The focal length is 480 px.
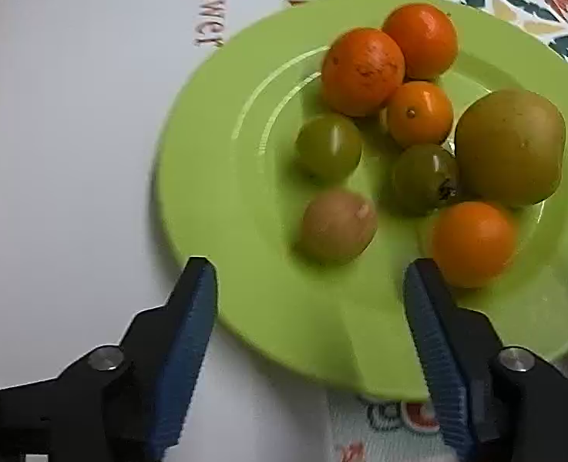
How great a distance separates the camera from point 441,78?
0.23m

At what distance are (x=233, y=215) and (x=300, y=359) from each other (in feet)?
0.22

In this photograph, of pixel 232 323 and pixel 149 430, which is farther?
pixel 232 323

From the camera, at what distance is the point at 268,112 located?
0.738 feet

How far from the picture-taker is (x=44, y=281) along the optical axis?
0.649 feet

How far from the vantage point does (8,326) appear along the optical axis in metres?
0.19

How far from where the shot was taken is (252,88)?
0.741 feet

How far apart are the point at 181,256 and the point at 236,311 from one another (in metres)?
0.03

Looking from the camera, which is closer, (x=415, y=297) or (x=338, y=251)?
(x=415, y=297)

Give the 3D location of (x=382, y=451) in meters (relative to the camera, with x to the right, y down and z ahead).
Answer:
(0.034, 0.081, 0.157)

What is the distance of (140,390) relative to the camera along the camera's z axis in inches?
3.15

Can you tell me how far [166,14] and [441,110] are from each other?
20.3 centimetres

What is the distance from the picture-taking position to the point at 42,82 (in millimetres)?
264

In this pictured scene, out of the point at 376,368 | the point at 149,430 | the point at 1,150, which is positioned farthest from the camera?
the point at 1,150

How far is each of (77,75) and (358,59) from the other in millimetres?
178

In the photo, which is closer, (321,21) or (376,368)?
(376,368)

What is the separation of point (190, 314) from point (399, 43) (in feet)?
0.56

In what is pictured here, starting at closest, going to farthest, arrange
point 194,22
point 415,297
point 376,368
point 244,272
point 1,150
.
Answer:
point 415,297 < point 376,368 < point 244,272 < point 1,150 < point 194,22

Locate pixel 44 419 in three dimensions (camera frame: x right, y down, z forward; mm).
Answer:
(-43, 36, 74)

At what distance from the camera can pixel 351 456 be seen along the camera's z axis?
6.19 inches

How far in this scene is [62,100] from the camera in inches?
10.00

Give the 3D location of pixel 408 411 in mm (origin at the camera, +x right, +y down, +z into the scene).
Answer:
(44, 68, 163)

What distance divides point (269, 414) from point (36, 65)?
259mm
